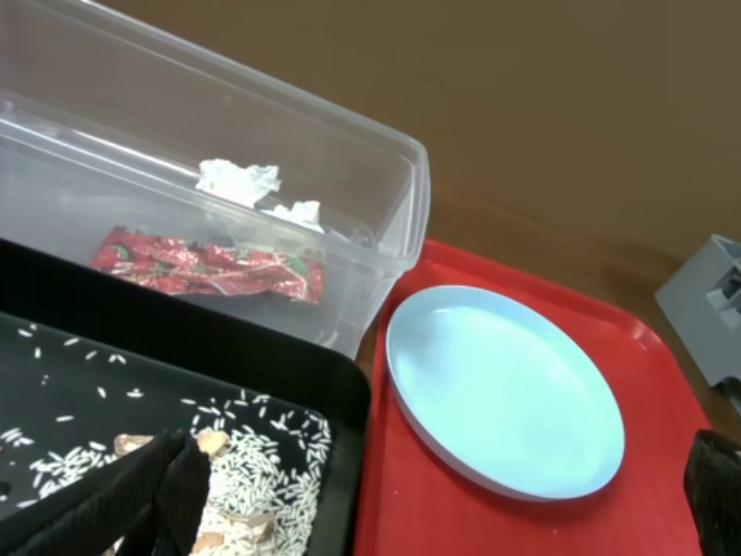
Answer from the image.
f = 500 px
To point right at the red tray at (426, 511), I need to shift one centimetre to the left and sixteen centimetres down.
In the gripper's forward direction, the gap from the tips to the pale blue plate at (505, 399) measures twenty-two centimetres.
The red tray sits twenty-seven centimetres from the camera.
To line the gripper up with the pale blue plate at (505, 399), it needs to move four centimetres to the right.
